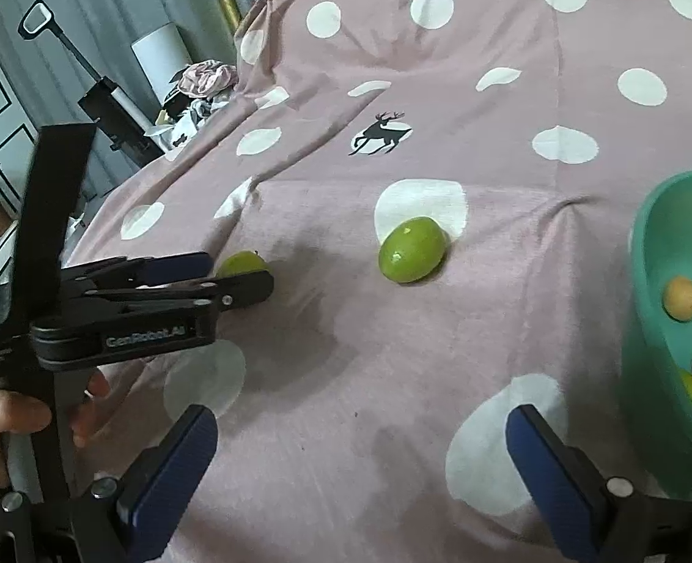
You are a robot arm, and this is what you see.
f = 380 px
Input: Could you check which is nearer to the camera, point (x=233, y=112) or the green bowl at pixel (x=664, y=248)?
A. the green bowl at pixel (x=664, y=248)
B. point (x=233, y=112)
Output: A
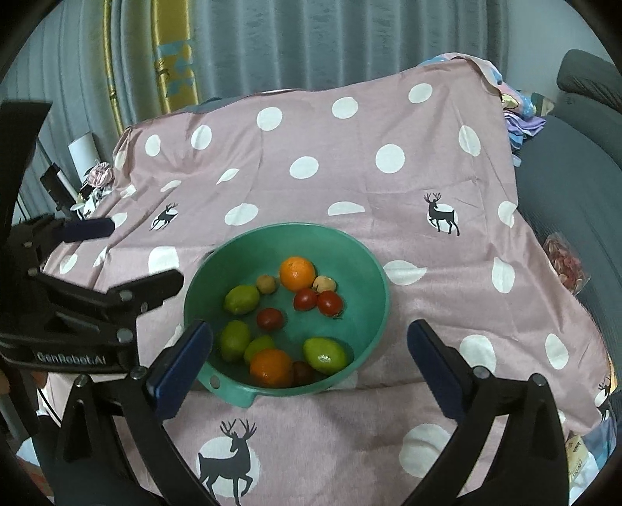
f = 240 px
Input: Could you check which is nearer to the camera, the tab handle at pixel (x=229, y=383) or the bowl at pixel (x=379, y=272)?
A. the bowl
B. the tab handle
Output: B
